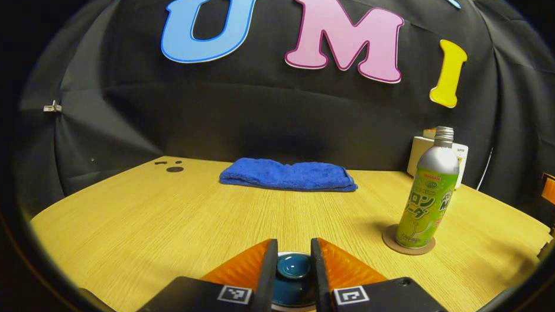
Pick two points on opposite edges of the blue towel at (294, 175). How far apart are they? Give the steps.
Actual span ≈ 33.6 cm
Endpoints: (223, 171), (353, 179)
Apparent span = √((353 - 223)² + (179 - 171)²) = 130 px
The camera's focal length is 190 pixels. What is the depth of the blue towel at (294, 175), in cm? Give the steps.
Depth = focal length · actual span / apparent span = 190 · 33.6 / 130 = 49.1 cm
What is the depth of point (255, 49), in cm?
47.4
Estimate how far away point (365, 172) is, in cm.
65.1
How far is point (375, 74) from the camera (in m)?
0.526
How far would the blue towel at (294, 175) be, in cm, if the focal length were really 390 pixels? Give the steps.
Depth = focal length · actual span / apparent span = 390 · 33.6 / 130 = 100.8 cm
